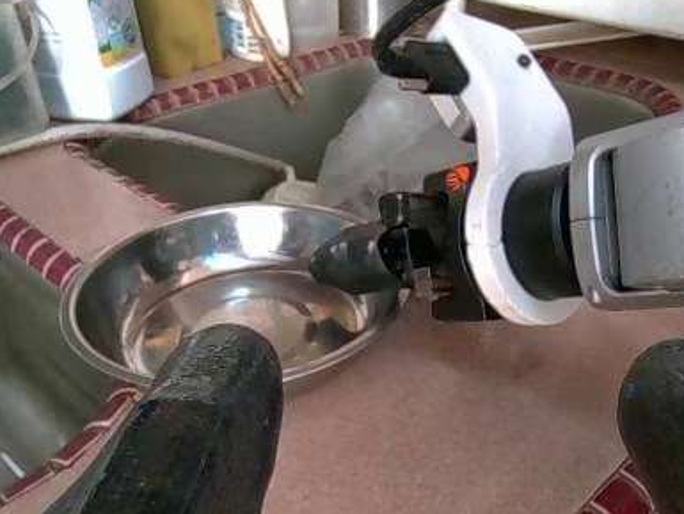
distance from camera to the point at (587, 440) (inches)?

9.9 in.

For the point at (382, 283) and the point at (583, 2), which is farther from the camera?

The point at (583, 2).

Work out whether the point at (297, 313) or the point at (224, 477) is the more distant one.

The point at (297, 313).

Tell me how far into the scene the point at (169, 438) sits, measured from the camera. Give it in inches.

2.8 in.

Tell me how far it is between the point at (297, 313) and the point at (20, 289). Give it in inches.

7.7 in.

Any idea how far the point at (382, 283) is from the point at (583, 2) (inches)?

18.1 in.

